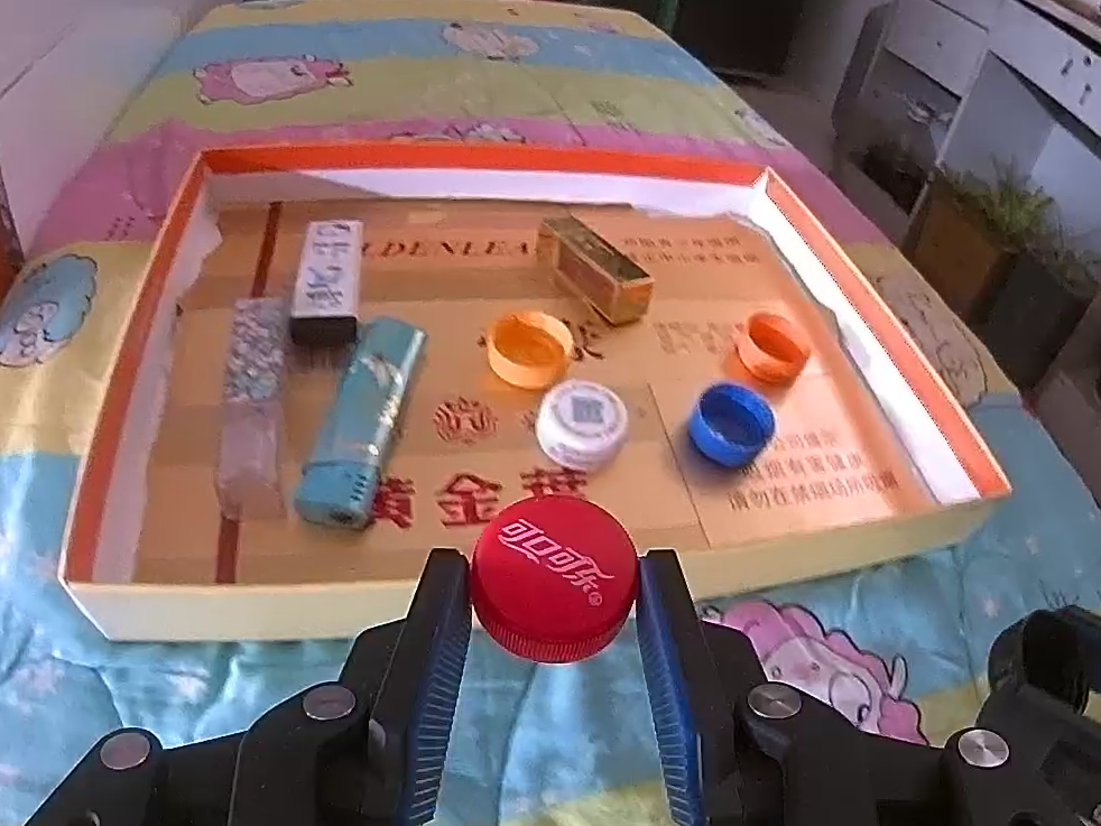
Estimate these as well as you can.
[request] In a mirrored, selfie-style preview of this shot, which way from the blue cap at pixel (729, 424) is the red cap at pixel (555, 571): left or right?
[reply] Right.
[request] If a person described the blue cap at pixel (729, 424) as being to the left of the red cap at pixel (555, 571) here, did they get it right?
[reply] No.
[request] With depth measured from the camera, does `depth(the blue cap at pixel (729, 424)) < depth(the red cap at pixel (555, 571))` hold?
[reply] No.
[request] Suppose a robot drags the shallow orange-rimmed tray at pixel (879, 470) a little to the right. Relative to the image, is that away from the centre or toward the centre?
[reply] Away from the centre.
[request] If someone viewed this photo upside down, would the red cap at pixel (555, 571) look higher than the blue cap at pixel (729, 424) to them?
[reply] Yes.
[request] If this photo were flipped upside down, would the blue cap at pixel (729, 424) appear below the red cap at pixel (555, 571)?
[reply] Yes.
